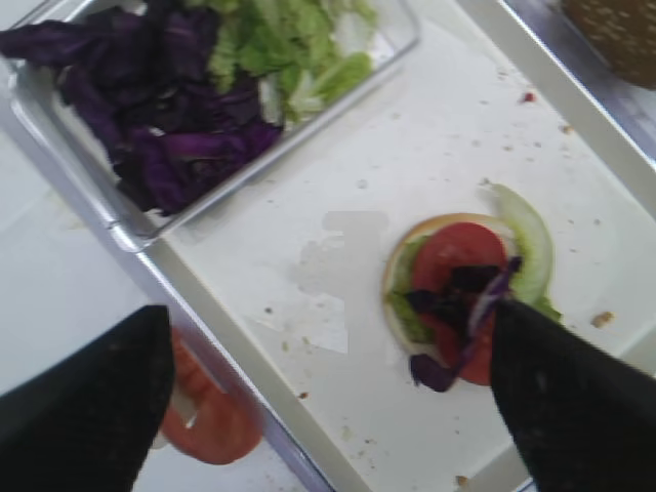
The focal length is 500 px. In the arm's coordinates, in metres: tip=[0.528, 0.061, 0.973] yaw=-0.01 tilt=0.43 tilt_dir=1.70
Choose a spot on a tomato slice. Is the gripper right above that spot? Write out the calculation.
Tomato slice: at (463, 243)
Going straight down, the gripper lands at: (347, 283)
Offset right in the image ≈ 0.064 m
Offset up in the image ≈ 0.024 m
Image right, in the arm's axes = (cos(yaw), sin(yaw)) = (cos(-0.01), sin(-0.01)) = (1.000, -0.010)
Image up, in the arm's axes = (-sin(yaw), cos(yaw)) = (0.010, 1.000)
Move = offset right × image right + offset up × image up = 0.064 × (1.000, -0.010) + 0.024 × (0.010, 1.000) = (0.064, 0.023) m
Target = tip + move = (0.528, 0.061) + (0.064, 0.023) = (0.592, 0.084) m
Distance to move = √(0.064² + 0.023²) = 0.068 m
Lined up (within 0.02 m)? 0.068 ≥ 0.02, so no
